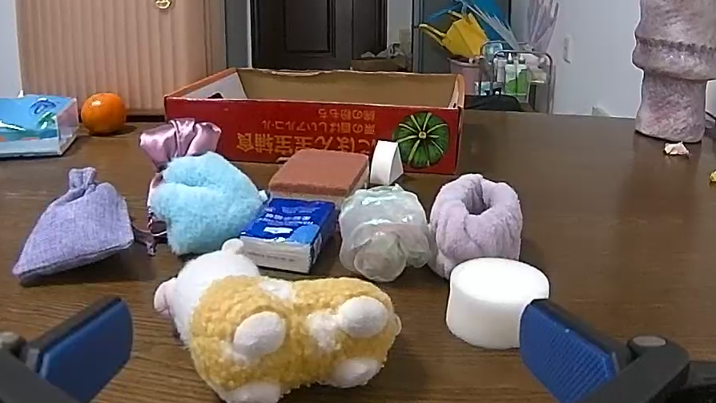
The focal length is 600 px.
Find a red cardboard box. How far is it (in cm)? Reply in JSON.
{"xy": [267, 114], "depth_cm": 62.6}
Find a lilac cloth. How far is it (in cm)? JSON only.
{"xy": [476, 219], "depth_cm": 37.1}
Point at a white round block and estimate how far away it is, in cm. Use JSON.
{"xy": [488, 294], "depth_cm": 31.5}
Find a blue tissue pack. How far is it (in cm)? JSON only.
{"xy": [30, 124], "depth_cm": 65.8}
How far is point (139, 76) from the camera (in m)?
0.82
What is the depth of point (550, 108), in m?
2.25
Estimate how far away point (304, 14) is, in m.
5.05
